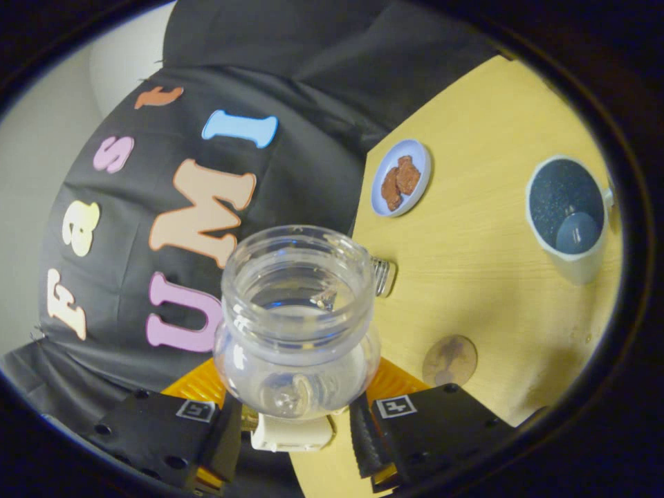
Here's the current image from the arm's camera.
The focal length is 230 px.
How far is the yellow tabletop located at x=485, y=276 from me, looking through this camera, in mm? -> 223 mm.
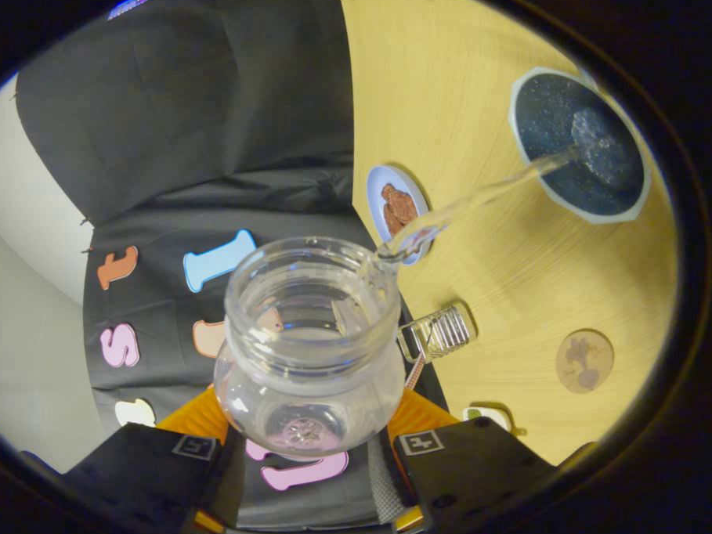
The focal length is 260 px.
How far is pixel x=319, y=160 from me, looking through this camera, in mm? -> 1013 mm.
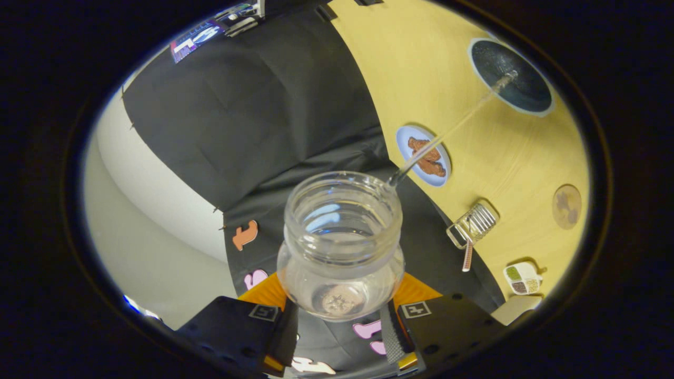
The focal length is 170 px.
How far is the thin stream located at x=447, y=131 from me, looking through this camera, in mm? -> 288 mm.
